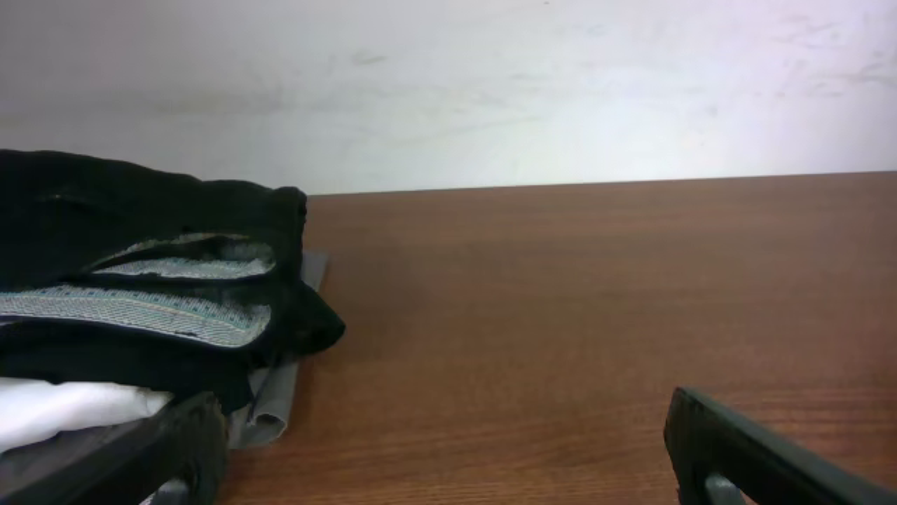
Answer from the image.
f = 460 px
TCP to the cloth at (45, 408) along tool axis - 9.8 cm.
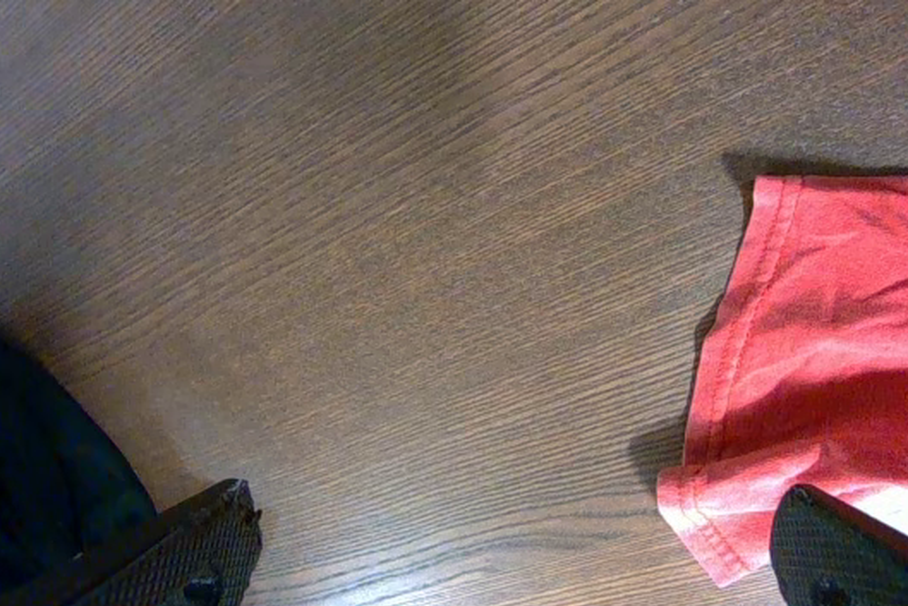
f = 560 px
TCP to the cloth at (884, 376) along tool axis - 10.1 cm.
